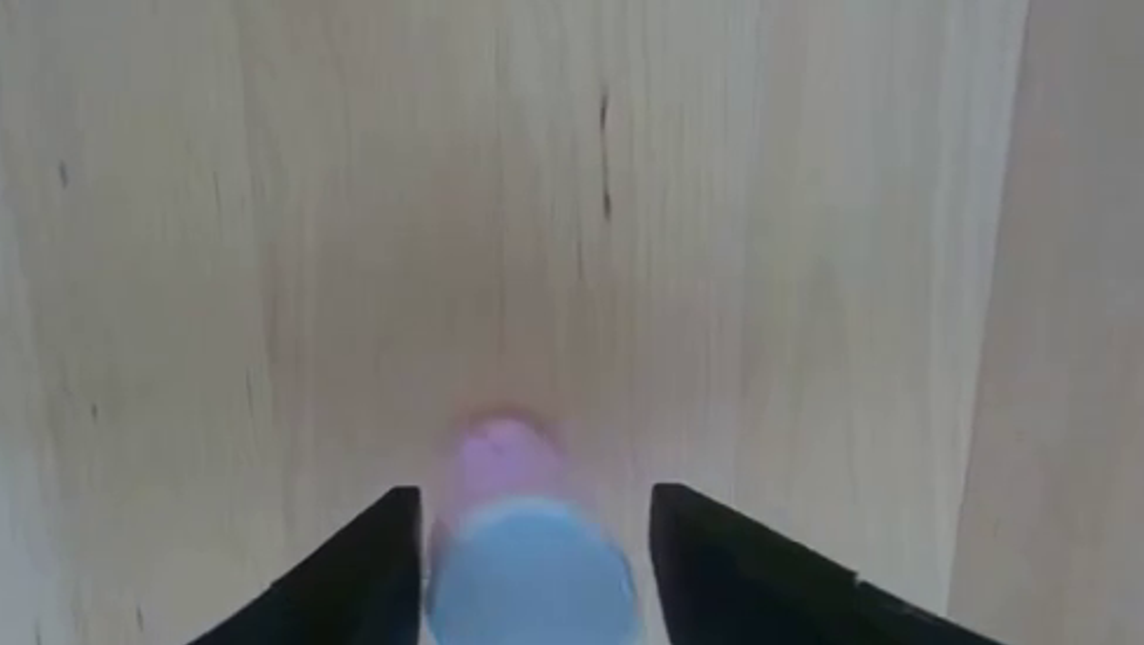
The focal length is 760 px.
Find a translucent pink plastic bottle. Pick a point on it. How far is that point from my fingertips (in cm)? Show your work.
Where the fingertips would meet: pixel (540, 523), depth ≈ 10.9 cm
Translucent pink plastic bottle: pixel (528, 585), depth ≈ 9.6 cm
Forward = object depth − fingertip depth = 9.6 − 10.9 = -1.3 cm
Right of the fingertips ≈ -0.3 cm
Down from the fingertips ≈ 0.6 cm
Total distance = √(forward² + right² + down²) = √((-1.3)² + (-0.3)² + 0.6²) = 1.5 cm
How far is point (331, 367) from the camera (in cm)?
15.0
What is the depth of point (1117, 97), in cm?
13.5
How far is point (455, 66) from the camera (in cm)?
13.7
